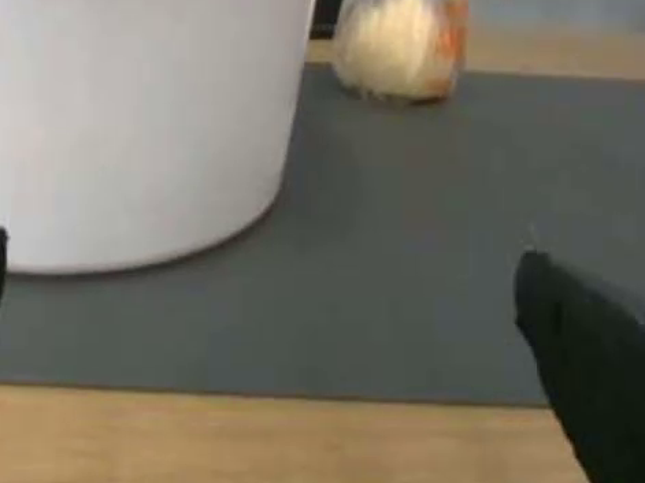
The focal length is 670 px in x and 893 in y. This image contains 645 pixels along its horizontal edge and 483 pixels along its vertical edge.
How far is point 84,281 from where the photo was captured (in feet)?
0.77

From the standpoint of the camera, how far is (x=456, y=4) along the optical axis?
465 millimetres

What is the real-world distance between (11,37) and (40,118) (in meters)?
0.02

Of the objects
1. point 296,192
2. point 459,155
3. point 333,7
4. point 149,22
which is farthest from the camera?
point 333,7

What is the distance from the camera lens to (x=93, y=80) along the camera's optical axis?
0.666 feet

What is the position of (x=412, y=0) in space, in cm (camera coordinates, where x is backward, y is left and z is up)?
(-45.2, -5.6, 11.7)

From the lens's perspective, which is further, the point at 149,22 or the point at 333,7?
the point at 333,7

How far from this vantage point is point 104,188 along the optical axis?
221mm

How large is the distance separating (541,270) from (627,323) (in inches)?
0.93

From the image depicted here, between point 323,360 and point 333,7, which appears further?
point 333,7

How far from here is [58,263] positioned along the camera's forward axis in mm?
226

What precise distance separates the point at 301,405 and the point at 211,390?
27 mm

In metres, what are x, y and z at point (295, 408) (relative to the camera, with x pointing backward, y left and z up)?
(-0.195, 0.008, -0.036)

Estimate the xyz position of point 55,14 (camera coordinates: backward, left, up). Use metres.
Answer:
(-0.190, 0.079, 0.051)

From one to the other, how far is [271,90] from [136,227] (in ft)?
0.22

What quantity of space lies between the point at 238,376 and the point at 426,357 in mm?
63

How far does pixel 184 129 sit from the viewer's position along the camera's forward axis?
9.02 inches

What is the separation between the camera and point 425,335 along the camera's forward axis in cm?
23.6

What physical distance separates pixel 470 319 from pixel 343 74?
0.834 ft

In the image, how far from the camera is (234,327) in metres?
0.23

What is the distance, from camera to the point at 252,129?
25.7 cm

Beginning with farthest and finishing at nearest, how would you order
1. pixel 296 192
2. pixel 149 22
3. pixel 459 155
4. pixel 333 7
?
pixel 333 7 > pixel 459 155 > pixel 296 192 > pixel 149 22

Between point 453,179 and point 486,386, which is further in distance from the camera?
point 453,179
